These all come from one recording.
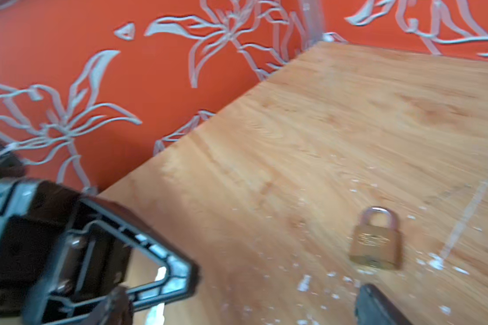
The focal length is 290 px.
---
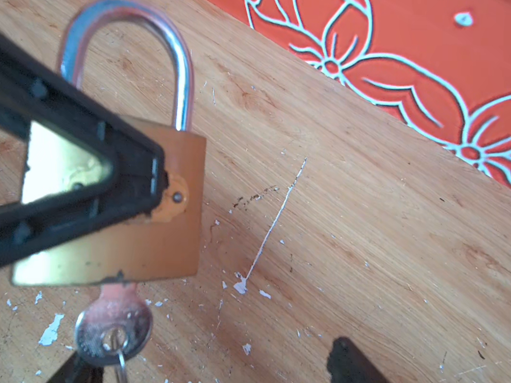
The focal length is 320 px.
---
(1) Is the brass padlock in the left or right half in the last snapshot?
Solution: Left.
